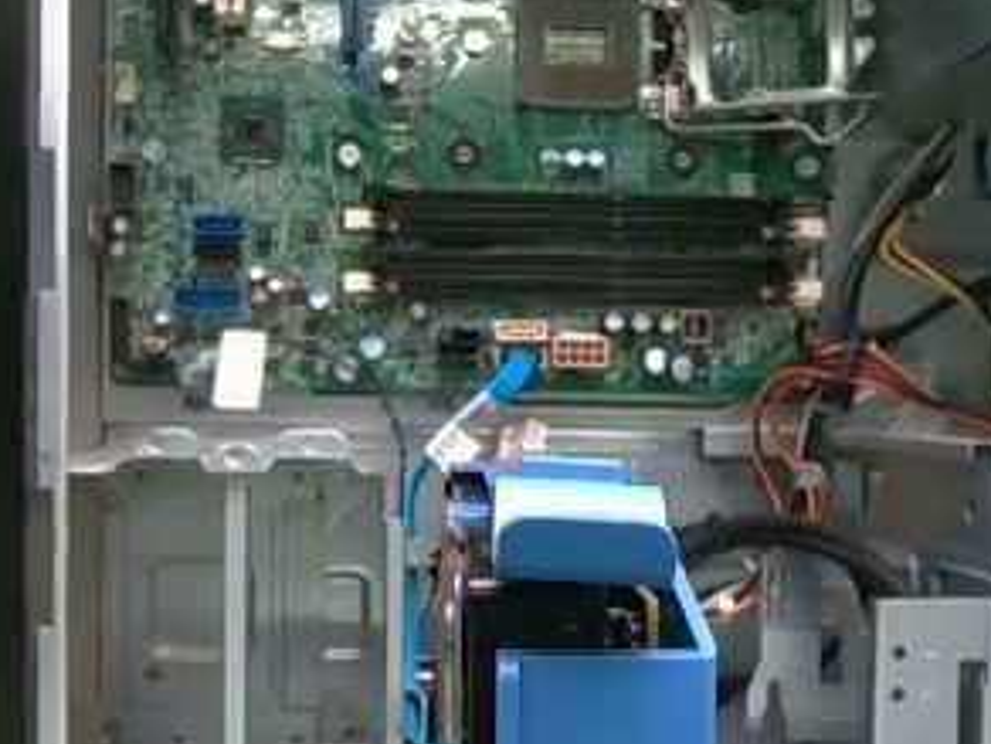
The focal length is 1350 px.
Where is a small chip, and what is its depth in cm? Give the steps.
Location: (578, 35)
Endpoints: (517, 47), (643, 47)
Size in pixels = 643 - 517 = 126 px
Physical size: about 4.2 cm
Distance = focal length * physical size / size in pixels = 1350 * 4.2 / 126 = 45.0 cm
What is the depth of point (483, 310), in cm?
45.2
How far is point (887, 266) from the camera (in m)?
0.47
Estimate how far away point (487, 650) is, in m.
0.13
